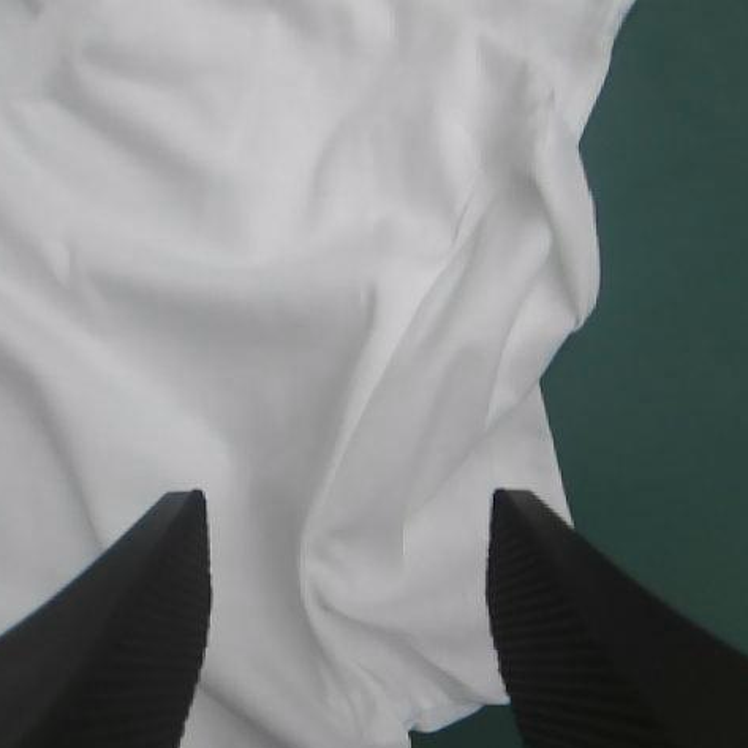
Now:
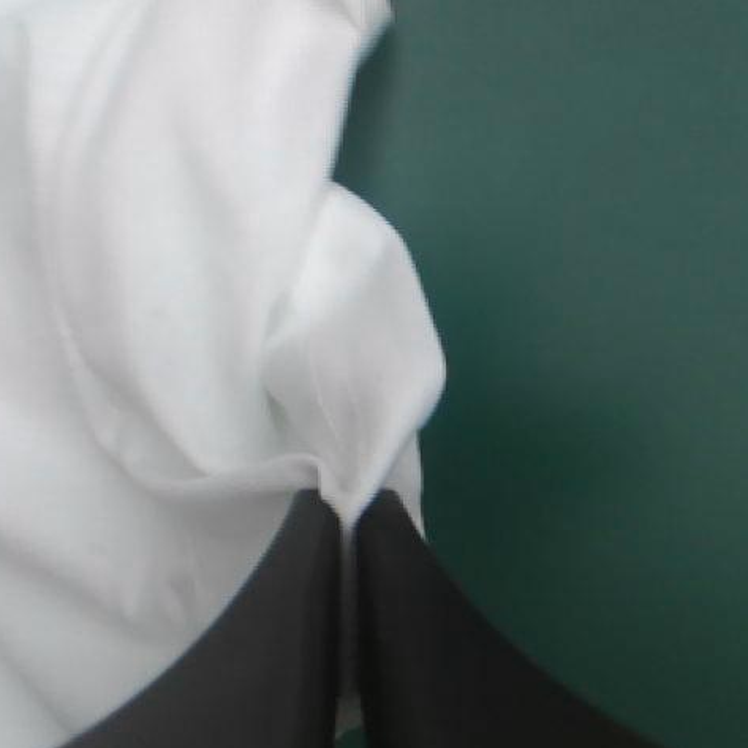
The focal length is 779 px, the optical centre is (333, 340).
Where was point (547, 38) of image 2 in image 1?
[695, 339]
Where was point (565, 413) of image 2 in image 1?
[656, 589]
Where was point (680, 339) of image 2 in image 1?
[745, 558]
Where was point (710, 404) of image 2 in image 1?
out of view
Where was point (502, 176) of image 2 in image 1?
[646, 417]
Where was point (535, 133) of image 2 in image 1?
[674, 396]
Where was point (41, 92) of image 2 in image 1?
[359, 287]
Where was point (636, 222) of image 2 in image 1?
[731, 472]
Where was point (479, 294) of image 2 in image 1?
[614, 491]
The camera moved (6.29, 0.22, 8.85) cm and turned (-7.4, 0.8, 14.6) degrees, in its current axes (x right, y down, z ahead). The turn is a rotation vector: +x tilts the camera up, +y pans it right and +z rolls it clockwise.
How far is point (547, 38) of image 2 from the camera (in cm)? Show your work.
Match in image 1: (695, 339)
Lens distortion: small
With the camera's turn undone = (695, 339) rotated by (7.4, -0.8, -14.6) degrees = (663, 148)
Disparity in x = 663 − 547 = 116 px
Pixels from centre = 663 − 333 = 330 px
Depth = (focal length × move right − pixels from centre × move ahead) ÷ disparity = (779 × 6.29 − 330 × 8.85) ÷ 116 = (4899.91 − 2920.5) ÷ 116 = 1979.41 ÷ 116 = 17.1 cm
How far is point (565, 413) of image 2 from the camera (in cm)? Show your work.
Match in image 1: (656, 589)
Lens distortion: small
With the camera's turn undone = (656, 589) rotated by (7.4, -0.8, -14.6) degrees = (674, 398)
Disparity in x = 674 − 565 = 109 px
Pixels from centre = 674 − 333 = 341 px
Depth = (focal length × move right − pixels from centre × move ahead) ÷ disparity = (779 × 6.29 − 341 × 8.85) ÷ 109 = (4899.91 − 3017.85) ÷ 109 = 1882.06 ÷ 109 = 17.3 cm
